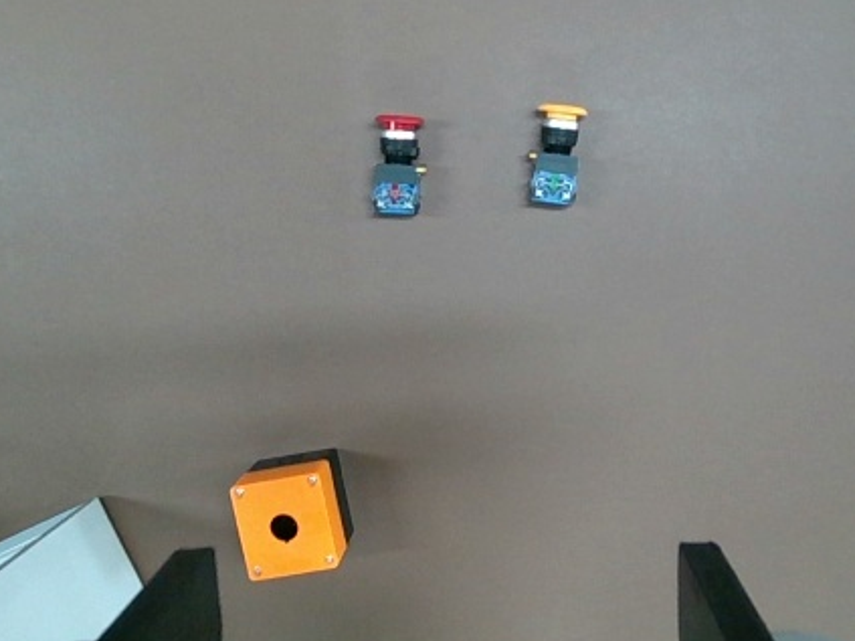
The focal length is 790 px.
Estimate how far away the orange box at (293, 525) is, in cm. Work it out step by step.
Real span ≈ 9.1 cm
Opposite edges: (281, 458), (303, 573)
Span in the image = √((303 − 281)² + (573 − 458)²) = 117 px
Depth = focal length × real span / span in the image = 790 × 9.1 / 117 = 61.4 cm
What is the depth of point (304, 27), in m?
0.626
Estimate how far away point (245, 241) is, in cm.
64.4
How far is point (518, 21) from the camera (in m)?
0.624
